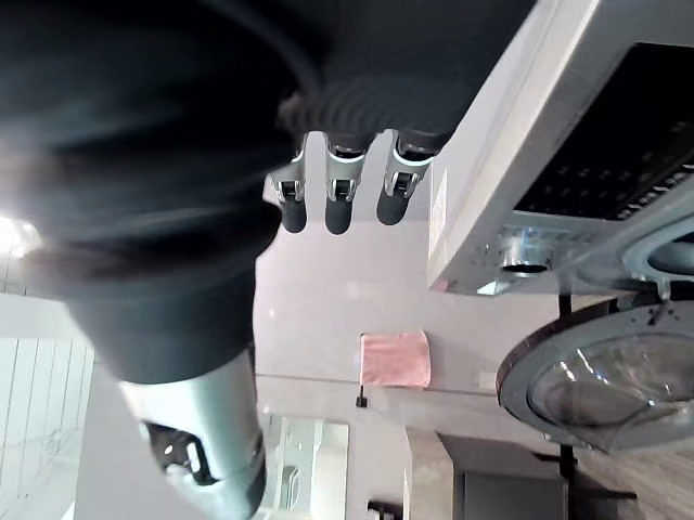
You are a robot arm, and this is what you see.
**For this image, determine the depth of the point at (608, 320).
A) 0.13 metres
B) 0.26 metres
C) 0.53 metres**
C

**Looking at this photo, what's the depth of the point at (581, 377)?
A) 0.64 metres
B) 0.41 metres**
A

**Please estimate how far the point at (643, 399) lies from the point at (217, 364).
A) 1.94 metres
B) 0.87 metres
C) 1.30 metres**
B

